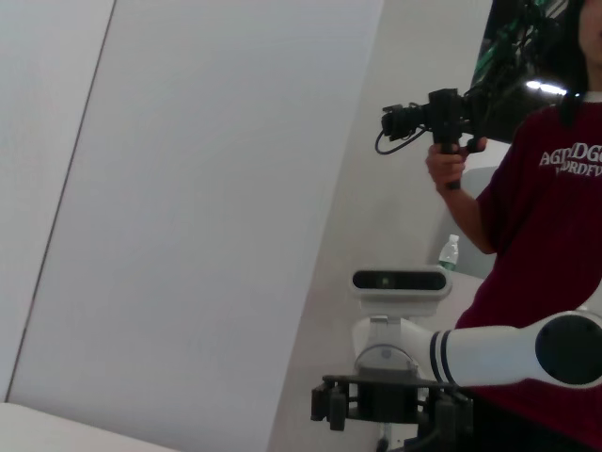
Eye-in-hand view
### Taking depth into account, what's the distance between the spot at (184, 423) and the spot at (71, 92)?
19.8 inches

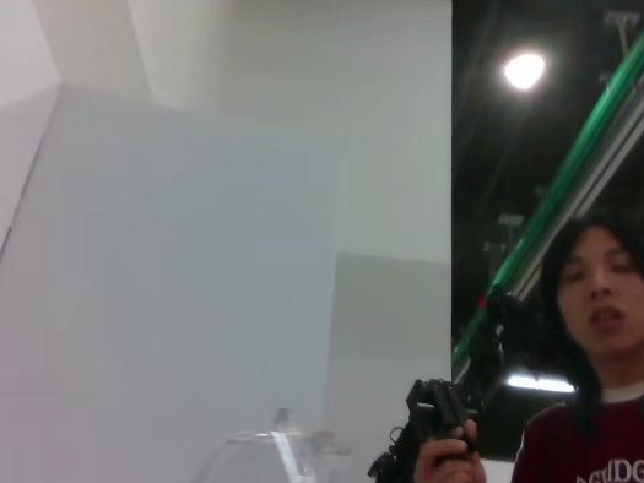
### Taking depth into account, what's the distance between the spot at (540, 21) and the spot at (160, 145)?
133.0 inches

